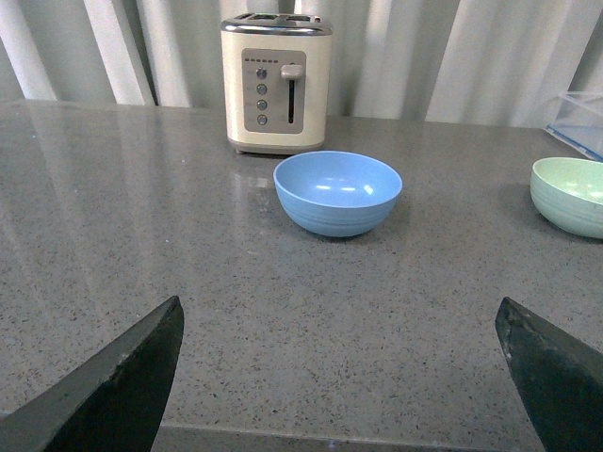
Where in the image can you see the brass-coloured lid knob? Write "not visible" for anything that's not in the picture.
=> not visible
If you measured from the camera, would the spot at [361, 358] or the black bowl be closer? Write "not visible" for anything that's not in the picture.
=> not visible
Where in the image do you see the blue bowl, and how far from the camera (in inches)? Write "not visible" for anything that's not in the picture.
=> [338, 191], 18.4 inches
